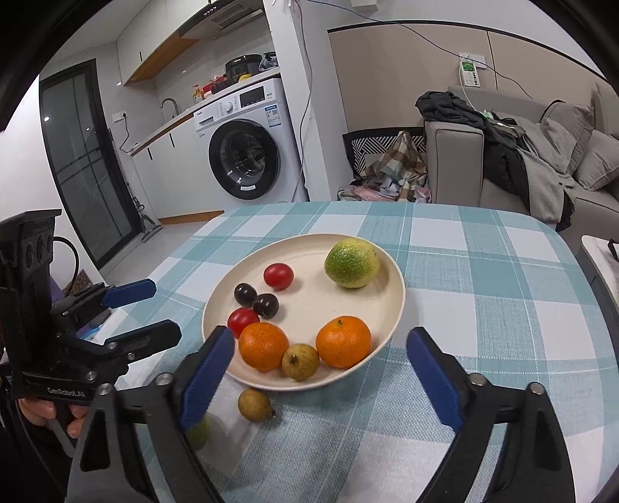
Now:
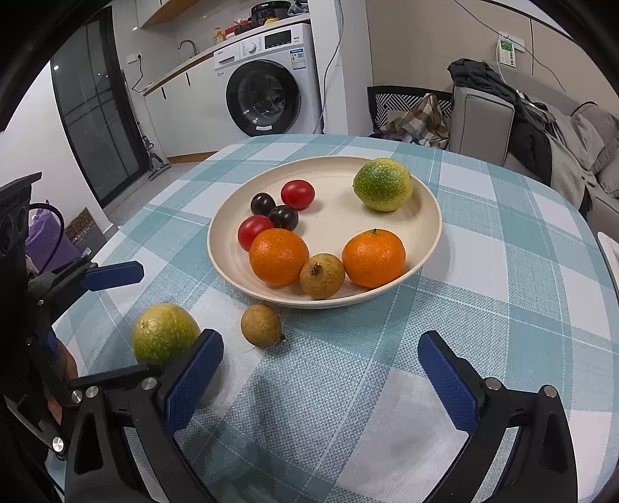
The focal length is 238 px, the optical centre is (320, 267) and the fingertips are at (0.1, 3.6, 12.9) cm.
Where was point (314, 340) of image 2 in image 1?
[300, 413]
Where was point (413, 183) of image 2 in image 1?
[380, 257]
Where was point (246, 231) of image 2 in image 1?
[234, 323]
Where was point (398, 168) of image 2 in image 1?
[362, 248]
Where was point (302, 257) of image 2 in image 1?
[282, 347]
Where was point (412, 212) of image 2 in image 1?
[381, 285]
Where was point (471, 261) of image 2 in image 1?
[439, 323]
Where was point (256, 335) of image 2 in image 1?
[251, 414]
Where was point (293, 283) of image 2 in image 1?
[277, 368]
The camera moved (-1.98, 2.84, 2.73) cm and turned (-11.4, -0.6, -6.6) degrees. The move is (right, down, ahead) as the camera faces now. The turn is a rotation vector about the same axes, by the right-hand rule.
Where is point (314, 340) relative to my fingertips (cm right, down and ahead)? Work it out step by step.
Match in image 1: (300, 413)
Lens distortion: too large to triangulate
Estimated depth ≈ 14.0 cm
Right of the camera = (x − centre x) × depth / focal length = (314 − 320) × 14.0 / 238 = -0.4 cm
Down from the camera = (y − centre y) × depth / focal length = (340 − 267) × 14.0 / 238 = 4.3 cm
Offset = (right, down, depth) − fingertips = (-0.4, 4.3, 14.0) − (0.1, 3.6, 12.9) = (-0.5, 0.7, 1.1) cm
Between the fingers? maybe
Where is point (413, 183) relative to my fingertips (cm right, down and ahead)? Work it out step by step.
Match in image 1: (380, 257)
Lens distortion: too large to triangulate
Estimated depth ≈ 19.9 cm
Right of the camera ≈ 8.7 cm
Down from the camera ≈ -7.8 cm
Offset = (right, down, depth) − fingertips = (8.7, -7.8, 19.9) − (0.1, 3.6, 12.9) = (8.6, -11.4, 7.0) cm
Between the fingers? no
